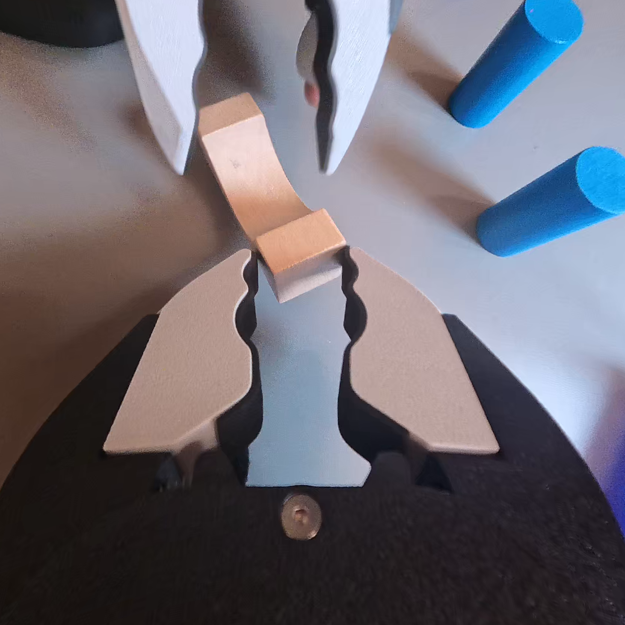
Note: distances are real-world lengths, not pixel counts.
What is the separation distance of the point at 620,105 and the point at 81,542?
13.35 inches

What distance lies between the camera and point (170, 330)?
0.288 ft

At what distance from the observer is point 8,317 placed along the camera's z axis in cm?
14.8

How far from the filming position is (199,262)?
0.541ft

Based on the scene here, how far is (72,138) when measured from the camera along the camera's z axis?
0.159 meters

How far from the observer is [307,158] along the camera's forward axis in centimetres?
18.0

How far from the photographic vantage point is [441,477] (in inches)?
2.51

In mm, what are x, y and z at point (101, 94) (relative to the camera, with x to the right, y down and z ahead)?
(-111, -115, 163)

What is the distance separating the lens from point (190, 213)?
16.6 cm

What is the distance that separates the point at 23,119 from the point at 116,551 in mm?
204

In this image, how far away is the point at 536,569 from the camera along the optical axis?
0.164ft

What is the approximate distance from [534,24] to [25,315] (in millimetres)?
259

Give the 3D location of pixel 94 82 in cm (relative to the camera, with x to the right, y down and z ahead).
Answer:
(-11.5, -12.2, 16.3)

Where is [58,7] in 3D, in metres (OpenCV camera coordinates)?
(-0.125, -0.150, 0.146)

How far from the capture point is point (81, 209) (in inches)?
6.18

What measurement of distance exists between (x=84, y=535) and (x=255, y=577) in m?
0.027
